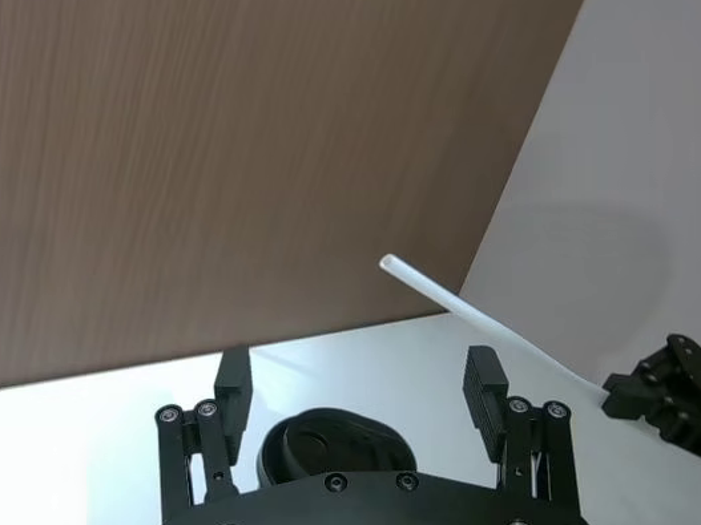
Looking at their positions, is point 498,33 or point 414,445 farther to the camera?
point 498,33

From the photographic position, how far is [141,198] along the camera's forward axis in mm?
396

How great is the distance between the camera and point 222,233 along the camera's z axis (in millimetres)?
468

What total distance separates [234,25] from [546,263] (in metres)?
0.606

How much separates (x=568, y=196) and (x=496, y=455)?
69.9cm

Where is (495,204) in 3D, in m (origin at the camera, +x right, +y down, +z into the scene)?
(0.236, -0.096, 0.858)

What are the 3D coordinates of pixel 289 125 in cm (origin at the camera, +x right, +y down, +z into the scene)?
(-5.5, -12.4, 47.1)

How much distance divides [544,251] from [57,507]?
713mm

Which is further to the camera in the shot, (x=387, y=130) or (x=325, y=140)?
(x=387, y=130)

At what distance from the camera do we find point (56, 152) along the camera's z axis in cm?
33.8

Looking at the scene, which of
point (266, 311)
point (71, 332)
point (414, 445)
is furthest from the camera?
point (266, 311)

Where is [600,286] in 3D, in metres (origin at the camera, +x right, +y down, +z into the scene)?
(0.364, 0.035, 0.766)

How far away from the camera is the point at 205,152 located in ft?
1.380

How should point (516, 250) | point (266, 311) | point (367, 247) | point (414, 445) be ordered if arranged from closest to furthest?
1. point (414, 445)
2. point (266, 311)
3. point (367, 247)
4. point (516, 250)

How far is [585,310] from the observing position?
0.785 metres

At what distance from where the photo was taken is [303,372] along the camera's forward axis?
1.809ft

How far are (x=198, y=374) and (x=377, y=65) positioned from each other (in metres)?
0.347

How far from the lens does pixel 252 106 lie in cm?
43.5

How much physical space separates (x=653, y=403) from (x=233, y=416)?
256 mm

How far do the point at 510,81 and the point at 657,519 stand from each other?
551mm

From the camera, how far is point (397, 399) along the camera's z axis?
1.823 feet

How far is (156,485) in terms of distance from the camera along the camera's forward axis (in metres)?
0.356
